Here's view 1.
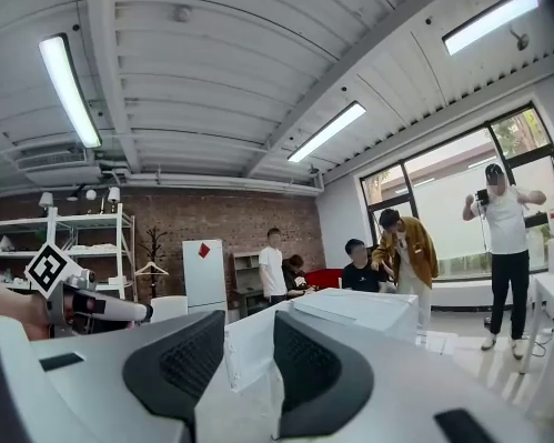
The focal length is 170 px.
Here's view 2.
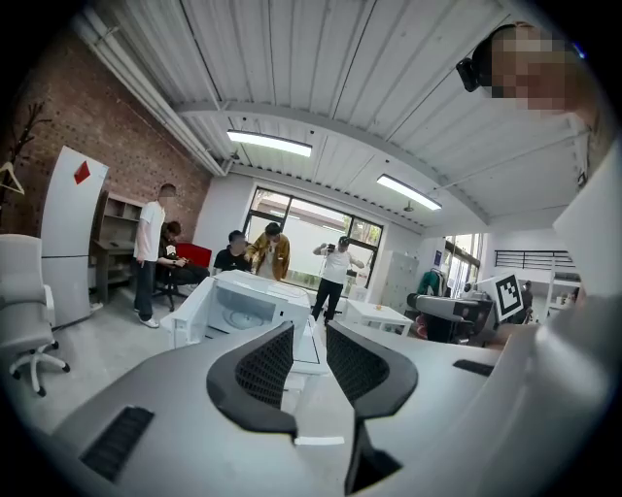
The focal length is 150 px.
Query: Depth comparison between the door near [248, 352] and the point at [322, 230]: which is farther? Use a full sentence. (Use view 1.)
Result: Between the door near [248, 352] and the point at [322, 230], the object deeper in the scene is the point at [322, 230].
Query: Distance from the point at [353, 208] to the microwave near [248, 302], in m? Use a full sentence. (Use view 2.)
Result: The estimated distance from the point at [353, 208] to the microwave near [248, 302] is 3.45 meters.
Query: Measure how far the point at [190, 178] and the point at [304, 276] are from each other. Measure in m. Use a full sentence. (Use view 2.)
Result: From the point at [190, 178] to the point at [304, 276] it is 3.51 meters.
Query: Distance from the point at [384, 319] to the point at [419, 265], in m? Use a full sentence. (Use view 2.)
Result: The direct distance between the point at [419, 265] and the point at [384, 319] works out to 3.20 meters.
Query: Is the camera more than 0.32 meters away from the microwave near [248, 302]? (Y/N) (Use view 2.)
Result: Y
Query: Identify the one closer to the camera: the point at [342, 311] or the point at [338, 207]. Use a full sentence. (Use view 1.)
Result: Between the point at [342, 311] and the point at [338, 207], the one closer to the camera is the point at [342, 311].
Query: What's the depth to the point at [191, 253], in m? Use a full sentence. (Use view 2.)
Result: Along the camera's viewing axis, the point at [191, 253] is 2.60 meters out.
